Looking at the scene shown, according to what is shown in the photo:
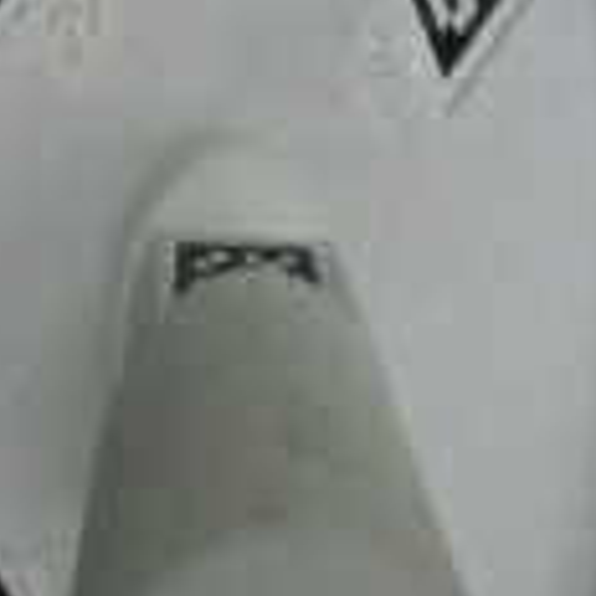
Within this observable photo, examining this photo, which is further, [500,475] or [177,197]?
[500,475]

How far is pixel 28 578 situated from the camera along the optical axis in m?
0.16

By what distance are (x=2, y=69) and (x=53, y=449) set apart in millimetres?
43

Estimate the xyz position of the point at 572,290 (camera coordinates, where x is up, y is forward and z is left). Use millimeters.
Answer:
(1, 180, -58)

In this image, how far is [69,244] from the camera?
15.6 centimetres

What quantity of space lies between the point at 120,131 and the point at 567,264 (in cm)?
9.5

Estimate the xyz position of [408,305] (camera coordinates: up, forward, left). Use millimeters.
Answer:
(-1, 173, -23)

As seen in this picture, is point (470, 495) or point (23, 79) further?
point (470, 495)

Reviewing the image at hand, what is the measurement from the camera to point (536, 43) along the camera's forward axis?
0.570 feet

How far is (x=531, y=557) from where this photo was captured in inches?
7.24

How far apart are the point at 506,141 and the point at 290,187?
0.04 m

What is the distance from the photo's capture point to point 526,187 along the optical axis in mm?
176

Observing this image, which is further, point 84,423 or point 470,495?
point 470,495

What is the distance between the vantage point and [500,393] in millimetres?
179

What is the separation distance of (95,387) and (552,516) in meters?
0.10

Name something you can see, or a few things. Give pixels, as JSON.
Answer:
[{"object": "leg", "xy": [264, 552]}]

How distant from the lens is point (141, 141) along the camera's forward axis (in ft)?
0.52

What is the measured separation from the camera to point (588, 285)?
181mm
